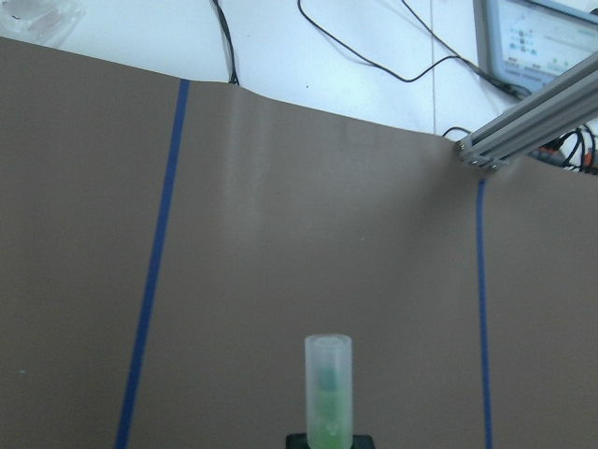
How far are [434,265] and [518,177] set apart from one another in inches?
7.69

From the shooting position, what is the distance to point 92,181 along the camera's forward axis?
1.411 feet

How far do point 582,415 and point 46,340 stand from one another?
2.030 ft

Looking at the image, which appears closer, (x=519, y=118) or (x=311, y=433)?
(x=311, y=433)

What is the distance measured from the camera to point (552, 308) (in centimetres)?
56.8

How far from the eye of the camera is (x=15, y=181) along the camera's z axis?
40.9cm

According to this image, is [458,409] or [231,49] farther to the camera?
[231,49]

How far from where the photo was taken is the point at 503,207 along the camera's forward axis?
22.88 inches

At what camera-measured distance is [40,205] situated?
16.16 inches

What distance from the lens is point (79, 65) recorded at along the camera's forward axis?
45.2cm

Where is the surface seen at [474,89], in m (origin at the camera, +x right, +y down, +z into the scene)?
(0.308, -0.241, 0.763)

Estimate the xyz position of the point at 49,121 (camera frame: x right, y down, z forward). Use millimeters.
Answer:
(-248, -105, 431)

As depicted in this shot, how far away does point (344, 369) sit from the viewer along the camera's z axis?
0.14m

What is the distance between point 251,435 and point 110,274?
206mm

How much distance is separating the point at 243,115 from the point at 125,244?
0.19 metres

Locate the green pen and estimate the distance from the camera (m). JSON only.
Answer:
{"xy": [329, 394], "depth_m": 0.137}

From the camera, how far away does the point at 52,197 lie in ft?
1.36

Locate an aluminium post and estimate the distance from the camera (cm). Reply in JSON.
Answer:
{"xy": [533, 126], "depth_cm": 49.8}

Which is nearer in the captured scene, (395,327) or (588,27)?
(395,327)
